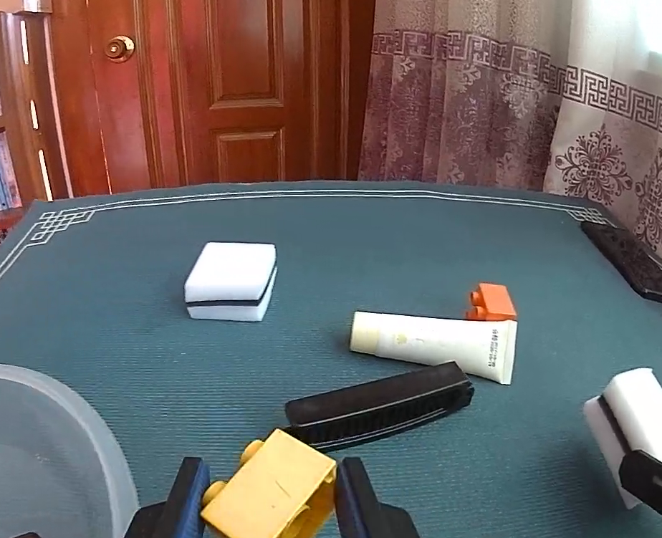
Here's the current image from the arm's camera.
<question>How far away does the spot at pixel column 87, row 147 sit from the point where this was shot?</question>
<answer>102.4 cm</answer>
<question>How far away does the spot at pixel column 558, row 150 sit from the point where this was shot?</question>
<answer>55.1 cm</answer>
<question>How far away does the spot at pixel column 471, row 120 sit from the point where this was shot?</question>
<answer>60.1 cm</answer>
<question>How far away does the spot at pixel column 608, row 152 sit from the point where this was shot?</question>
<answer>54.9 cm</answer>
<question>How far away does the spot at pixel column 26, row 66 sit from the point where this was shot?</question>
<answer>78.3 cm</answer>
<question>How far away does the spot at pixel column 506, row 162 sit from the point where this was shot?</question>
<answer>62.9 cm</answer>
